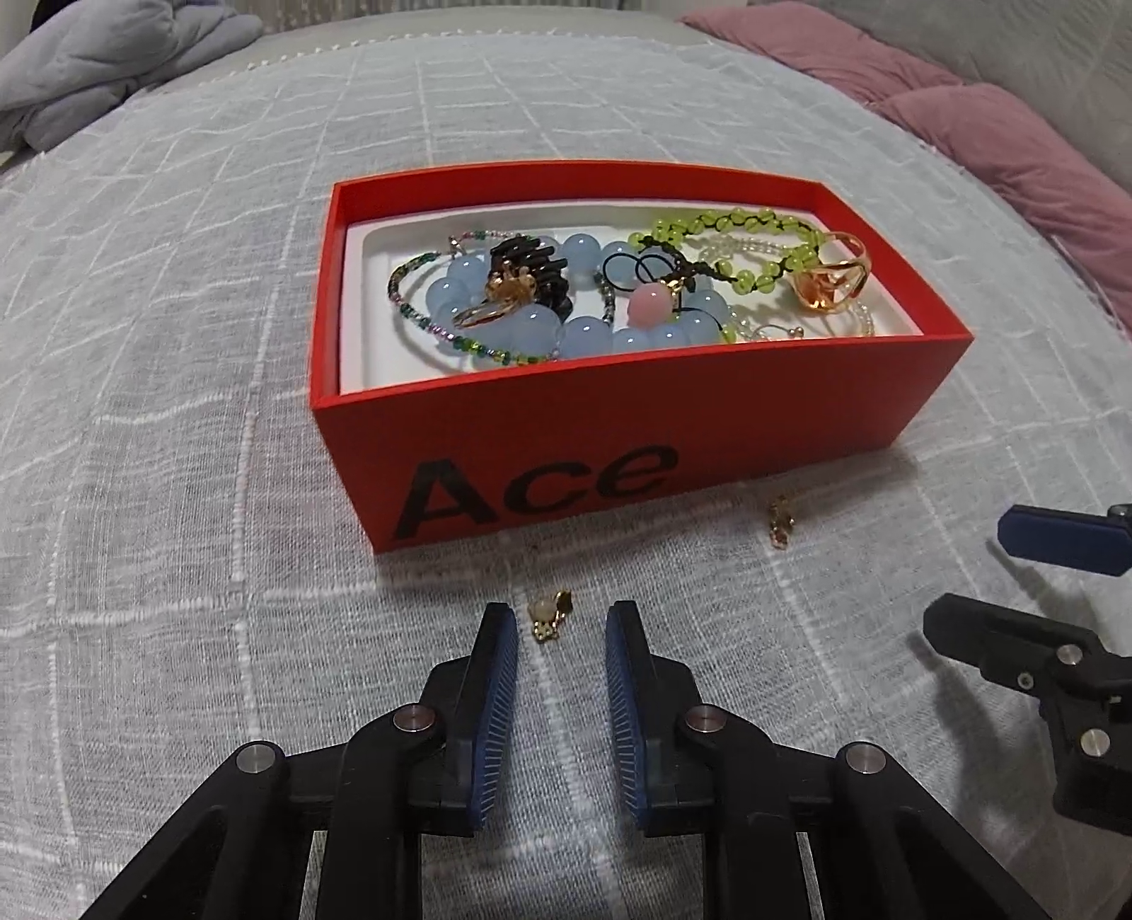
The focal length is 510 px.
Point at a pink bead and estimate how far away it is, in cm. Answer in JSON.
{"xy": [650, 305], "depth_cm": 12.5}
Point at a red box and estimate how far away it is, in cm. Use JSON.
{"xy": [465, 455], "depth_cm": 10.1}
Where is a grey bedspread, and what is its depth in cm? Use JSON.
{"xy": [198, 595], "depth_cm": 10.4}
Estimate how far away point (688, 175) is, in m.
0.149
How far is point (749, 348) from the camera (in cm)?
9.5
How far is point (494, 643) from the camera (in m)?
0.096
